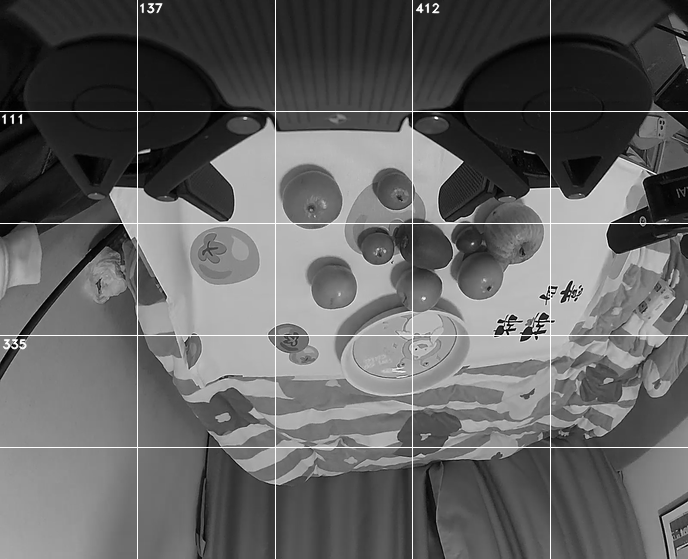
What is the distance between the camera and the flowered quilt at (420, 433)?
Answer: 101.7 centimeters
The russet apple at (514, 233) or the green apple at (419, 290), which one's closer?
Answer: the russet apple
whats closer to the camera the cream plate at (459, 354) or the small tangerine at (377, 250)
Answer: the small tangerine
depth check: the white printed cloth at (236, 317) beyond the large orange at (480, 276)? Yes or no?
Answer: yes
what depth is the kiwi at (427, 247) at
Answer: 33.9 centimeters
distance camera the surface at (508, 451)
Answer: 123.4 centimeters
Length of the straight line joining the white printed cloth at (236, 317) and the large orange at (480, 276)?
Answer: 32.7 centimeters
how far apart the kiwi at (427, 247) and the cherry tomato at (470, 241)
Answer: 5.6 centimeters
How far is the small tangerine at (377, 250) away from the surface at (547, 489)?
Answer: 164.8 centimeters
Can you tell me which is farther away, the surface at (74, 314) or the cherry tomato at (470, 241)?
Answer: the surface at (74, 314)
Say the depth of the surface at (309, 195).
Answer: 28.9 centimeters
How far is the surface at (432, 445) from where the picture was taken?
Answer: 107.2 centimeters
